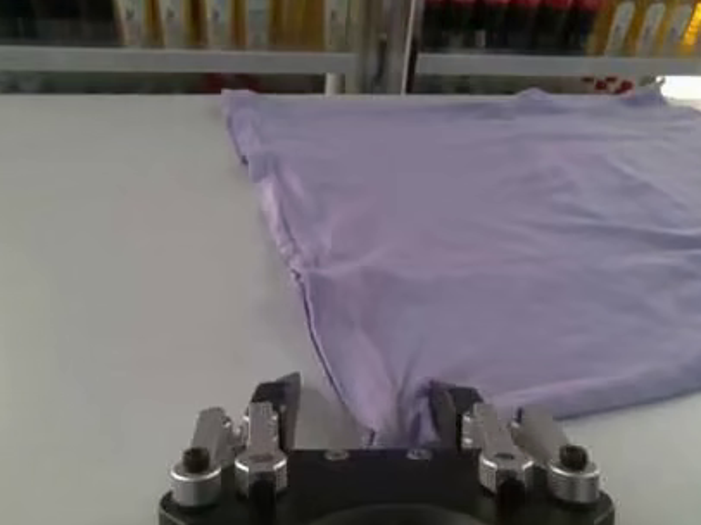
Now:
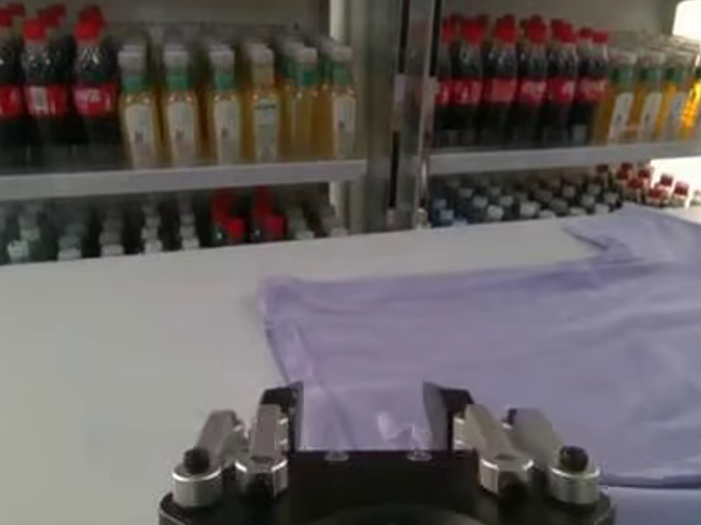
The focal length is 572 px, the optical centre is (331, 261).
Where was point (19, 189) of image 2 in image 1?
[14, 60]
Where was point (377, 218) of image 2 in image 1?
hidden
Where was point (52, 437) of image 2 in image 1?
[9, 213]
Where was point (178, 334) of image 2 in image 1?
[134, 155]
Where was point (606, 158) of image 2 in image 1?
[602, 70]
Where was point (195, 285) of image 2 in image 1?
[157, 123]
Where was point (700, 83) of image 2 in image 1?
out of view
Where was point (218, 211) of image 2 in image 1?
hidden
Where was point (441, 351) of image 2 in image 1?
[369, 183]
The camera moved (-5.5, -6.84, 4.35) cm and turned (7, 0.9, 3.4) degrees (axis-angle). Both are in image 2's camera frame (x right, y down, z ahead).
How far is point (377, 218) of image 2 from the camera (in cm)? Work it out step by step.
Match in image 1: hidden, so can't triangulate
Estimated depth ~ 107.1 cm
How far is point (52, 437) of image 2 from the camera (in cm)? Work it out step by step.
Match in image 1: (9, 213)
Lens distortion: small
Corrected for the turn = (9, 213) rotated by (-7, -0.9, -3.4) degrees = (-3, 302)
Disparity in y = 302 - 437 = -135 px
Pixels from centre = 302 - 261 = 41 px
Depth = (focal length * move down - pixels from centre * move ahead) / disparity = (572 * (-6.84) - 41 * 4.35) / (-135) = (-3912.48 - 178.35) / (-135) = -4090.83 / (-135) = 30.3 cm
